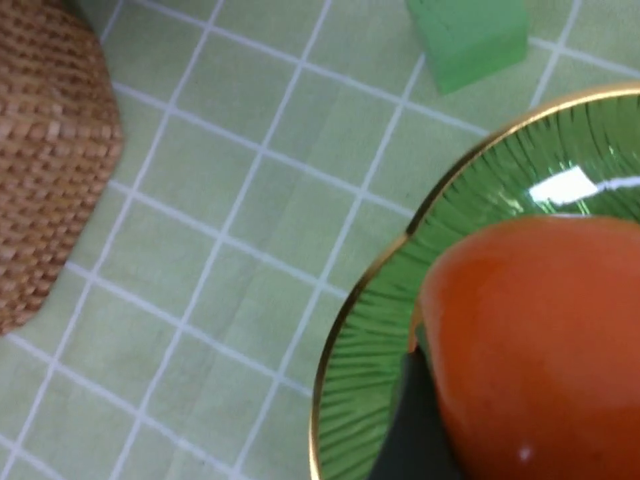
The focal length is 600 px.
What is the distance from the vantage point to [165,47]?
28.9cm

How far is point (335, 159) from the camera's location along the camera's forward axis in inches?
10.10

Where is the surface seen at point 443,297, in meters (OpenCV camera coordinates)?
(0.021, 0.010, 0.101)

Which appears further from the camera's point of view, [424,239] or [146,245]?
[146,245]

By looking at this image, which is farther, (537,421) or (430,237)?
(430,237)

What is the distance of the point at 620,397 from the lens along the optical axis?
0.250 ft

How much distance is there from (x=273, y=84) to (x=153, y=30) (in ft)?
0.224

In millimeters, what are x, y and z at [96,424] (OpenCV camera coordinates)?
(-97, 80, 266)

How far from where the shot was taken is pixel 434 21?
219 millimetres

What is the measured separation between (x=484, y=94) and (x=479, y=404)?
183mm

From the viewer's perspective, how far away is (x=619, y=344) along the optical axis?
79 millimetres

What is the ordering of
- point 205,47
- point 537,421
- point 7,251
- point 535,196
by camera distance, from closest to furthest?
point 537,421 < point 535,196 < point 7,251 < point 205,47

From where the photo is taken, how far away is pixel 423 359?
10.6 cm

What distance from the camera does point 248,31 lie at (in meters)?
0.278

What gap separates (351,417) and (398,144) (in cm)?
11.1

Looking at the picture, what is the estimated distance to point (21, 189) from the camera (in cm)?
23.7

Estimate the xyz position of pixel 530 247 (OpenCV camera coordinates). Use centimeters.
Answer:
(3.3, 0.1, 9.5)

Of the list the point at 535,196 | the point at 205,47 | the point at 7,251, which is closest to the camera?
the point at 535,196

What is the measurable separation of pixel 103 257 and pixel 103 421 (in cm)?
7.2

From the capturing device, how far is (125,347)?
26.9 centimetres

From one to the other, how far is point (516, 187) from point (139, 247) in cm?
16.5
